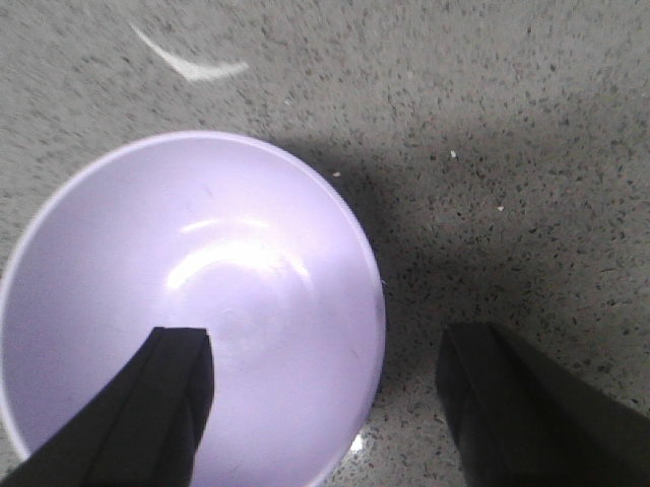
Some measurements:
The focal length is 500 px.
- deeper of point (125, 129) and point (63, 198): Point (125, 129)
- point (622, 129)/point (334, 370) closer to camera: Point (334, 370)
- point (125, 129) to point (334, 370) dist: 15.3 cm
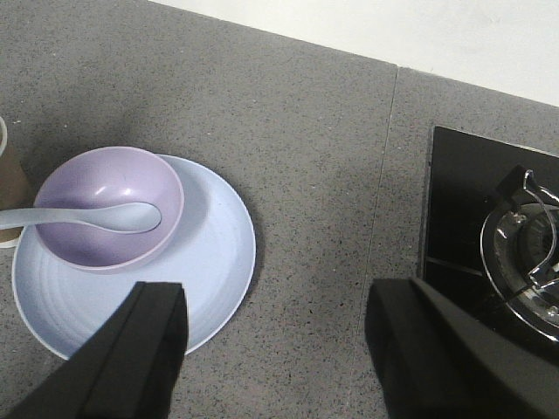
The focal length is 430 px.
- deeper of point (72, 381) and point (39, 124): Point (39, 124)
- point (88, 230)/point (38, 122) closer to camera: Point (88, 230)
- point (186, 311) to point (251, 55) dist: 54.5 cm
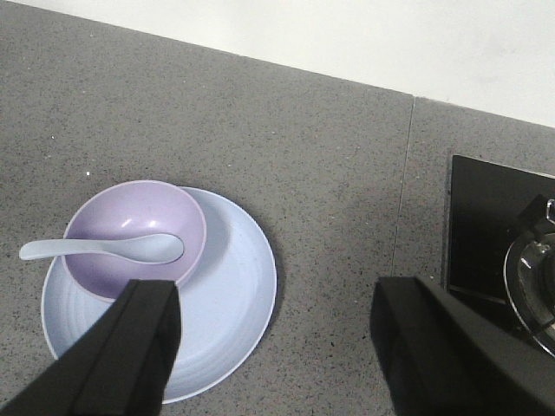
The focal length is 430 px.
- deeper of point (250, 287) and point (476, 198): Point (476, 198)
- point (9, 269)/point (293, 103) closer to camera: Point (9, 269)
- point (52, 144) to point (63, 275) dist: 19.9 cm
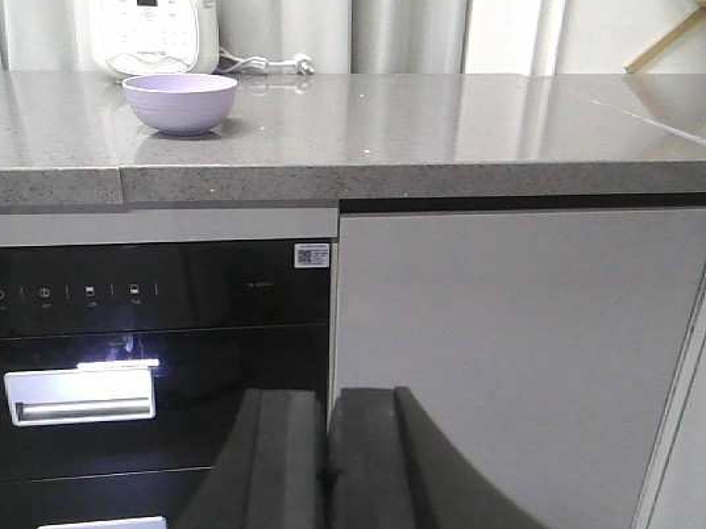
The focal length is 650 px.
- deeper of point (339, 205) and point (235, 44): Point (235, 44)
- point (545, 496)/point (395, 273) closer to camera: Point (395, 273)
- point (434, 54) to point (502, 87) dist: 20.5 cm
